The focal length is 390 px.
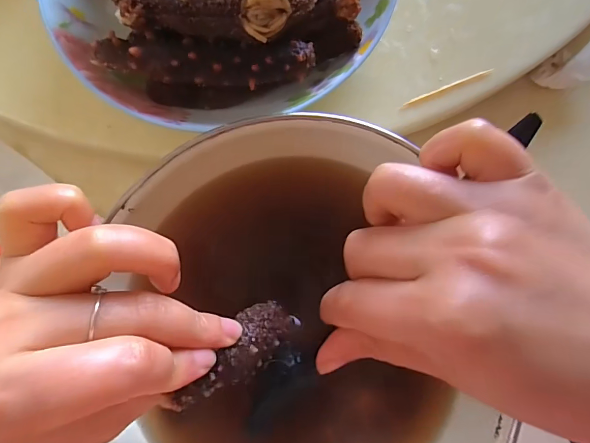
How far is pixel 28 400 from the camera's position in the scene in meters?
0.115

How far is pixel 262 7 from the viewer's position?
6.81 inches

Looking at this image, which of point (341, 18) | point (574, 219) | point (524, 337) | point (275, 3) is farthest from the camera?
point (341, 18)

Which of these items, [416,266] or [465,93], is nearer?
[416,266]

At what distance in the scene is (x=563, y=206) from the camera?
5.41 inches

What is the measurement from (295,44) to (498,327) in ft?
0.496

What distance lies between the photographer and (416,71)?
0.232m

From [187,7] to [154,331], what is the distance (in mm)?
142

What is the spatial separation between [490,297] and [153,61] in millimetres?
176

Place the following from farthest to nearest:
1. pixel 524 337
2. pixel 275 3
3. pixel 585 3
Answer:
pixel 585 3 > pixel 275 3 > pixel 524 337

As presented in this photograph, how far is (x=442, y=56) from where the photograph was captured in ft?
0.766

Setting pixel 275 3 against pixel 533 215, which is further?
pixel 275 3

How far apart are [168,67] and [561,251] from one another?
181 mm

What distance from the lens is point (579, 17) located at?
0.232m

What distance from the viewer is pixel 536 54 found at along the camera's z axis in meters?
0.232

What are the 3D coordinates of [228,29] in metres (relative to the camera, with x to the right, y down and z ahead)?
(-0.032, -0.092, 0.177)

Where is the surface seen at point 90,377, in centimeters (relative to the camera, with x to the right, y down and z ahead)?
(-6.3, 4.7, 12.2)

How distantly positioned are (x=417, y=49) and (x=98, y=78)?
18.7cm

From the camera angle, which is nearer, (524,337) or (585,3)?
(524,337)

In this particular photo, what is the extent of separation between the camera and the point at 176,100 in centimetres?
20.6

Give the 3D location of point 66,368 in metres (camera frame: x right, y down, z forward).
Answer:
(-0.069, 0.044, 0.121)

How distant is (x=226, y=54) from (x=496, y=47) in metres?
0.166

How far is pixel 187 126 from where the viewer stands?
19.6 centimetres
